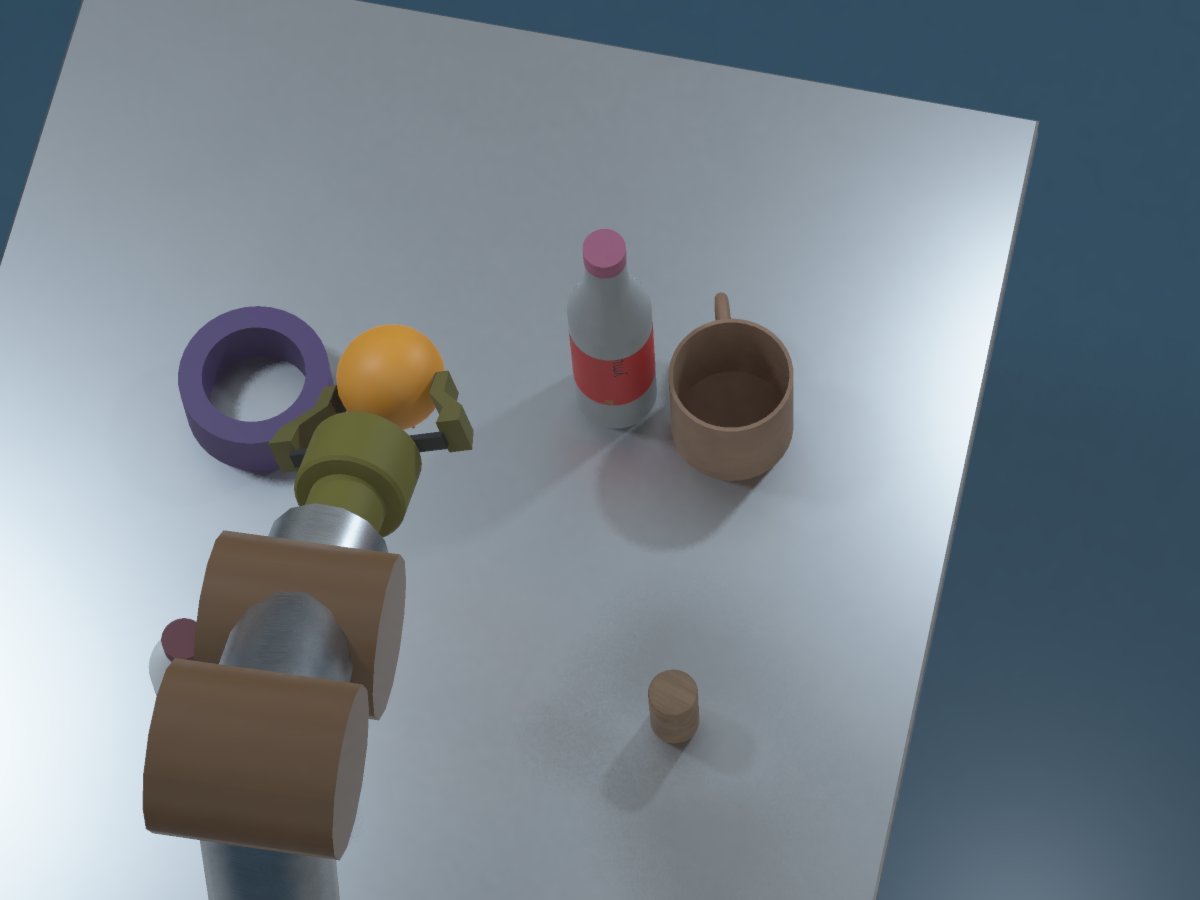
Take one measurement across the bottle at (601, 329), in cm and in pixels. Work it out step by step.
Actual size ≈ 5.8 cm
Edges: (569, 332), (652, 325)
Apparent size = √((652 - 569)² + (332 - 325)²) = 83 px
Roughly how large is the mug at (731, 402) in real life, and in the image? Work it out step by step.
Actual size ≈ 11.8 cm
Edges: (731, 319), (731, 480)
Apparent size = 480 - 319 = 161 px
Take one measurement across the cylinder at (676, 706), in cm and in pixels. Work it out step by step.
Actual size ≈ 3.4 cm
Edges: (649, 706), (698, 706)
Apparent size = 698 - 649 = 49 px
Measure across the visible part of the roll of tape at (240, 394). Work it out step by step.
Actual size ≈ 11.7 cm
Edges: (205, 449), (292, 315)
Apparent size = √((292 - 205)² + (449 - 315)²) = 160 px
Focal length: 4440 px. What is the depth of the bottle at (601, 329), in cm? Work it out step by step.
Depth = focal length × actual size / apparent size = 4440 × 5.8 / 83 = 310.3 cm
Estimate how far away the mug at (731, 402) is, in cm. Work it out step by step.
Depth = focal length × actual size / apparent size = 4440 × 11.8 / 161 = 325.4 cm
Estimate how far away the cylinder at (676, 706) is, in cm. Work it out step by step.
Depth = focal length × actual size / apparent size = 4440 × 3.4 / 49 = 308.1 cm
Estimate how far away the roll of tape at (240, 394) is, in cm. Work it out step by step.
Depth = focal length × actual size / apparent size = 4440 × 11.7 / 160 = 324.7 cm
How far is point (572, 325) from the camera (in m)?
3.128
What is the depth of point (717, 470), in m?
3.213
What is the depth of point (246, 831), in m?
2.604
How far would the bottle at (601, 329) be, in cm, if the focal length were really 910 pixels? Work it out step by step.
Depth = focal length × actual size / apparent size = 910 × 5.8 / 83 = 63.6 cm
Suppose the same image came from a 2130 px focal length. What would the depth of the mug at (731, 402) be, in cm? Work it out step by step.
Depth = focal length × actual size / apparent size = 2130 × 11.8 / 161 = 156.1 cm
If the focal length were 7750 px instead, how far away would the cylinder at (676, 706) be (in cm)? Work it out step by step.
Depth = focal length × actual size / apparent size = 7750 × 3.4 / 49 = 537.8 cm
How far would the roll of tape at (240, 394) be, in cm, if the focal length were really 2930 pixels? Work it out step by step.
Depth = focal length × actual size / apparent size = 2930 × 11.7 / 160 = 214.3 cm
